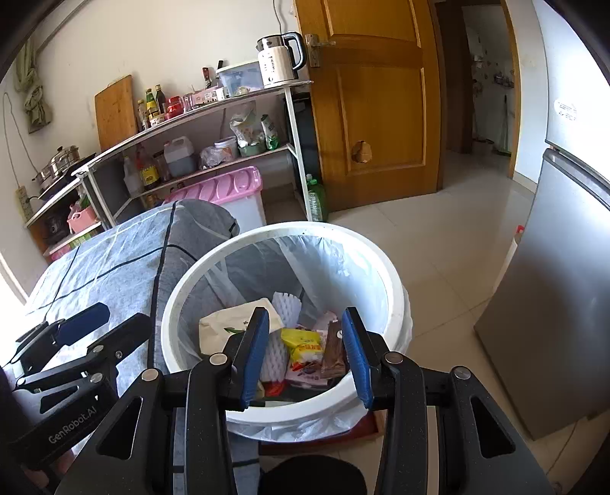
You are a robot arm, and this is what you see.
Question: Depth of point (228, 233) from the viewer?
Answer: 51.3 cm

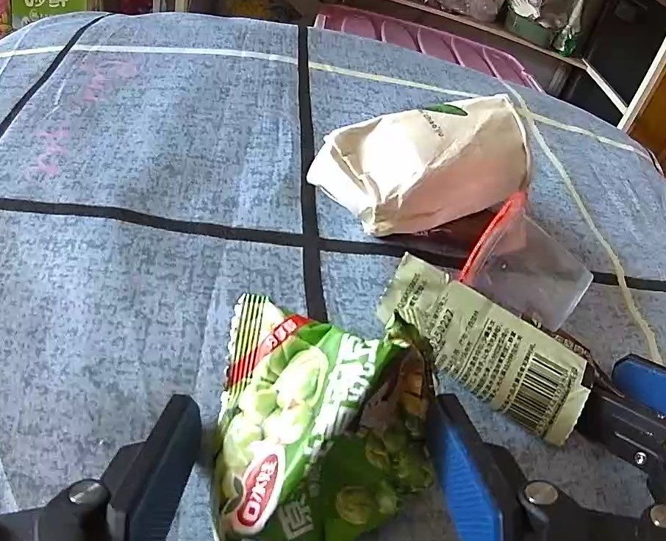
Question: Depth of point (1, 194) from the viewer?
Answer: 15.1 cm

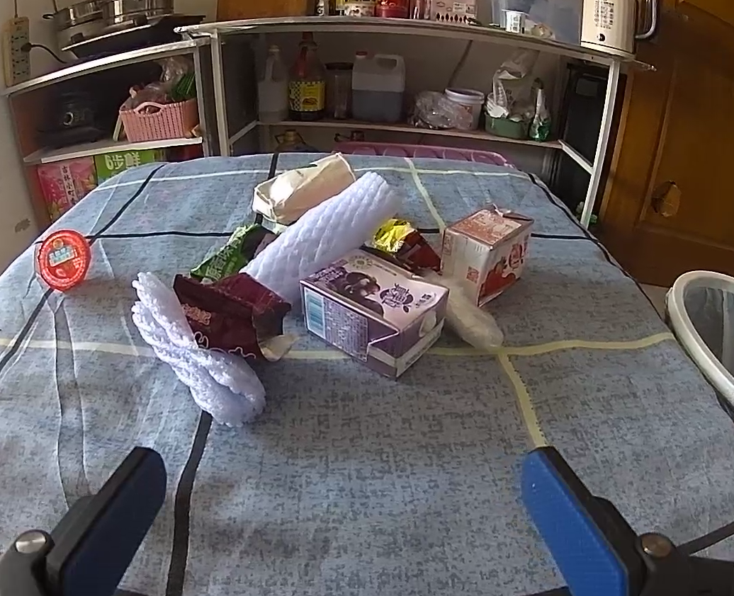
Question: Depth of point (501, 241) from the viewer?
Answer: 27.0 cm

